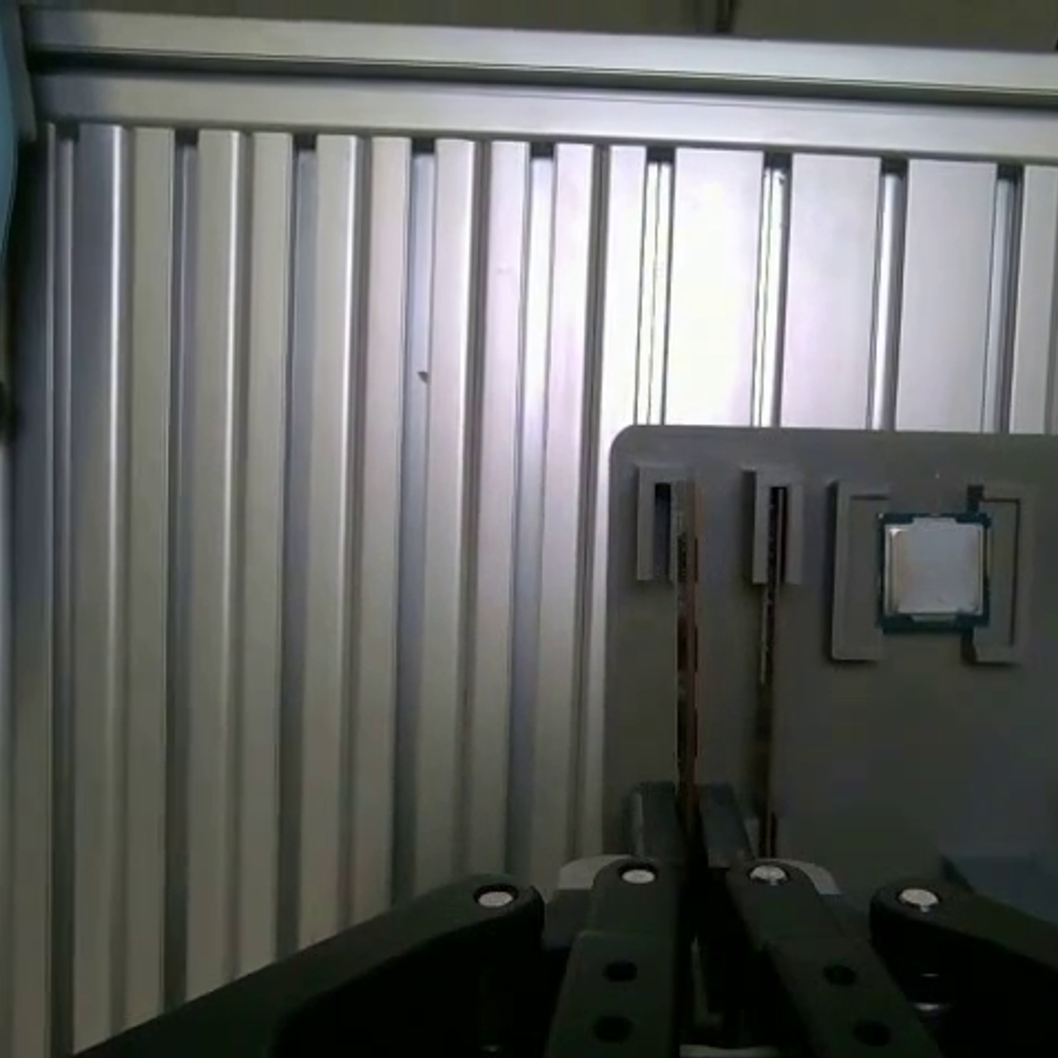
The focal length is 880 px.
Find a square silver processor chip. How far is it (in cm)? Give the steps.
Pixel: (932, 574)
Edges: (934, 516), (934, 623)
Apparent size = 623 - 516 = 107 px
True size: about 3.4 cm
Distance = focal length * true size / apparent size = 880 * 3.4 / 107 = 28.0 cm
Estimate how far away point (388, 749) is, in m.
0.30
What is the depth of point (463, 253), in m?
0.29
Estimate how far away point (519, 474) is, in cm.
29.5
